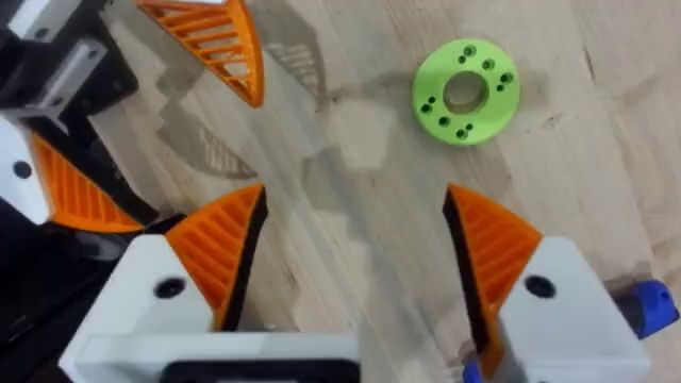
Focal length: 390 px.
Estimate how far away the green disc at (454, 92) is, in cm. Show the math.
Physical size ≈ 8.8 cm
Edge pixels: (413, 92), (519, 92)
Apparent size = 519 − 413 = 106 px
Depth = focal length × physical size / apparent size = 390 × 8.8 / 106 = 32.4 cm
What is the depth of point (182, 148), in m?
0.40
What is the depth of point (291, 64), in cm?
36.0
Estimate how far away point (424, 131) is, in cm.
36.1
